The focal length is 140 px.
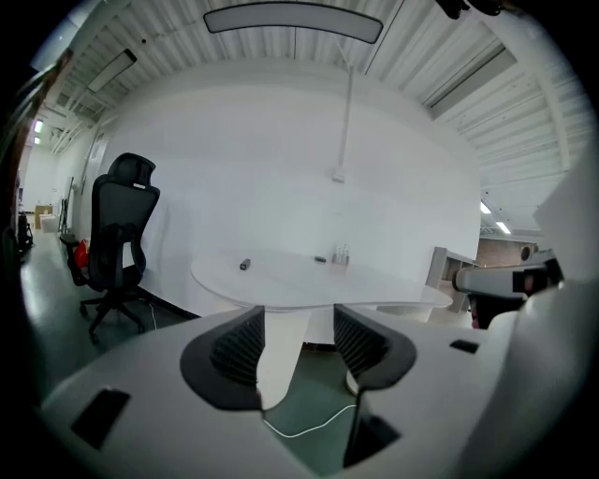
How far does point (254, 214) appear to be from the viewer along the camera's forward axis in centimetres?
84.6

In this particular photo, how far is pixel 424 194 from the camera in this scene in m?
0.914

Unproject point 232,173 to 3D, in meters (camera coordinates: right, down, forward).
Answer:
(-0.444, -0.430, 0.818)

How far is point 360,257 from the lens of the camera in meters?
0.904

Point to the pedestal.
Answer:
(282, 351)

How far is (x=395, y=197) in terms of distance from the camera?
2.947 feet

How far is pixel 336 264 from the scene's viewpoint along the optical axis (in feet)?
2.812

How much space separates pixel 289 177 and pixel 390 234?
0.802 m

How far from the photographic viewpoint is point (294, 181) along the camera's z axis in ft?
2.781

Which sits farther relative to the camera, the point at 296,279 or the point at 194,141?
the point at 194,141

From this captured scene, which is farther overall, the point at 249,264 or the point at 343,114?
the point at 343,114

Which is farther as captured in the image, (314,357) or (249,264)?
(314,357)

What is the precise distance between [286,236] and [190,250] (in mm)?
690

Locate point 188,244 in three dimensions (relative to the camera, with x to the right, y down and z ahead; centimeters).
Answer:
(-78.2, 3.8, 83.2)

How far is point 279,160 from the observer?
2.727 feet

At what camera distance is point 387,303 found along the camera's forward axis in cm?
38.6

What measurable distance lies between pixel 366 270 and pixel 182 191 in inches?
53.40

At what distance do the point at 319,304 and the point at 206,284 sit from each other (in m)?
0.265
